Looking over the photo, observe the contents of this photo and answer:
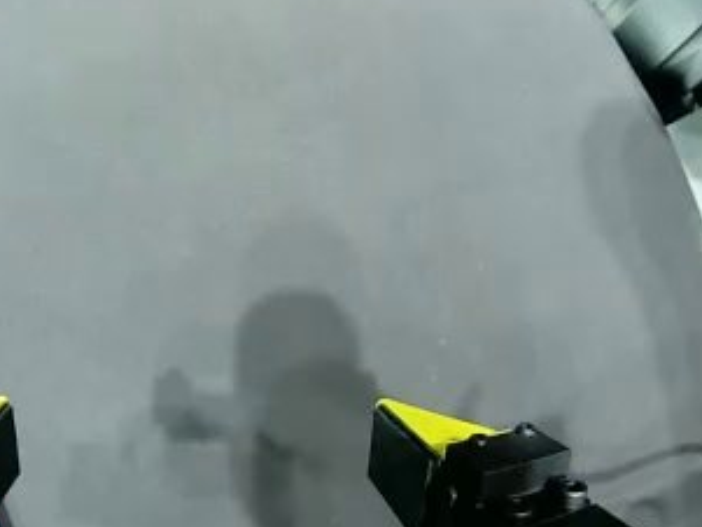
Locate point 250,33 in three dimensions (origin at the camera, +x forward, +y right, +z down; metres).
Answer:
(0.324, -0.066, -0.166)

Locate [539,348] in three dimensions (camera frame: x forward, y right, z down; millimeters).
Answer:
(323, 134, 59)

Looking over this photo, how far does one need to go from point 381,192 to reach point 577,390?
20.2 centimetres

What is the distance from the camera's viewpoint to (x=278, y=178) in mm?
307

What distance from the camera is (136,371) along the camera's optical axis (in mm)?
265

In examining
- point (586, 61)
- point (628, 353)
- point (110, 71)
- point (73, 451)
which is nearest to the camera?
point (73, 451)

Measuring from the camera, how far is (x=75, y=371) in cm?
25.7

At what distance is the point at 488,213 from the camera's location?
1.093 ft

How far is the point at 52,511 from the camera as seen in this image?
23.6cm

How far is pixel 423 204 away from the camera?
0.324m

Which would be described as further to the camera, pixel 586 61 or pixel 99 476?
pixel 586 61

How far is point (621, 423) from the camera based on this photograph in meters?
0.329

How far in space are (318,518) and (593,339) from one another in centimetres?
22.8

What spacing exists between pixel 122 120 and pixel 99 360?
0.159m

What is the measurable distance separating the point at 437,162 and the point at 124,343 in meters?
0.234

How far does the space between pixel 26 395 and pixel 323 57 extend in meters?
0.304

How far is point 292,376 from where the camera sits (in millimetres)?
285

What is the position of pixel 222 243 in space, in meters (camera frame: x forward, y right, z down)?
(0.291, -0.077, -0.012)

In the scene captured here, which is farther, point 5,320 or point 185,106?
point 185,106

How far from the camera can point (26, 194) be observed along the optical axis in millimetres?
268

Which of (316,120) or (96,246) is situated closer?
(96,246)

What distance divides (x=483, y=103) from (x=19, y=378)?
37.3cm

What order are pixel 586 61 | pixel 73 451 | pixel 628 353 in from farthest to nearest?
pixel 586 61
pixel 628 353
pixel 73 451
